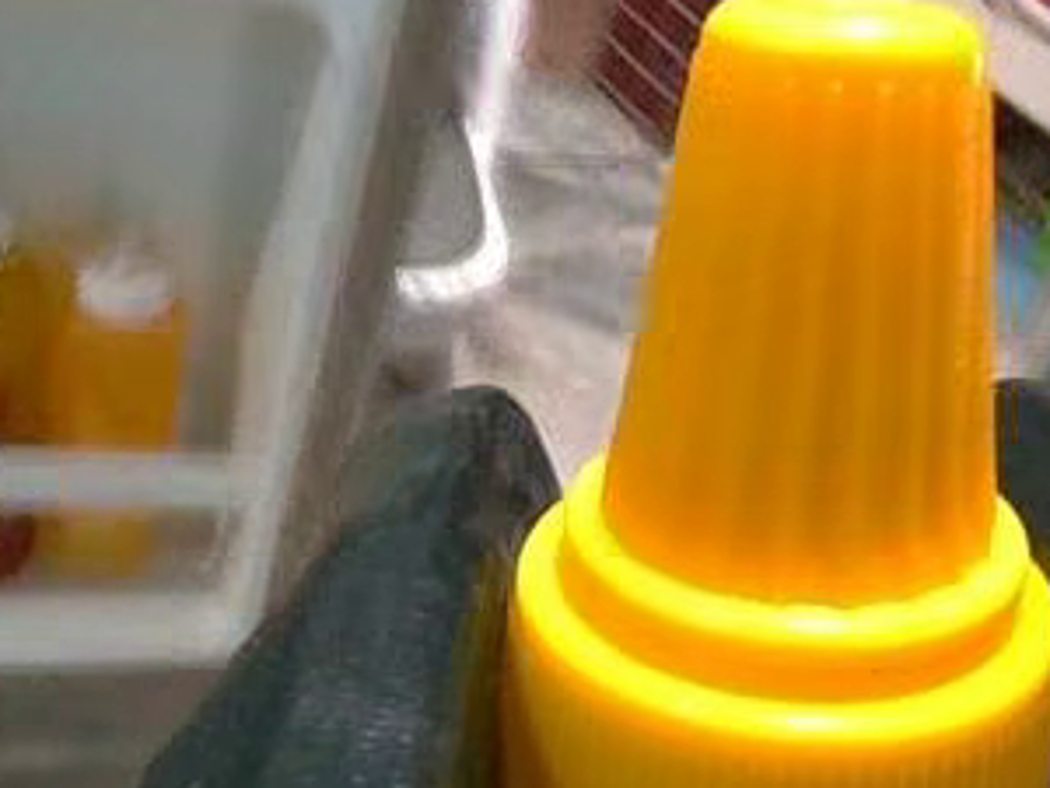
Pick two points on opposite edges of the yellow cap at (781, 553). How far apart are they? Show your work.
Physical span ≈ 2.5 cm
Opposite edges: (529, 543), (1029, 564)
Span in the image = √((1029 − 529)² + (564 − 543)²) = 500 px
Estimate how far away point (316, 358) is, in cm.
54.5
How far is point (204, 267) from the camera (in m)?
0.57
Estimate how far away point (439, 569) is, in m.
0.07
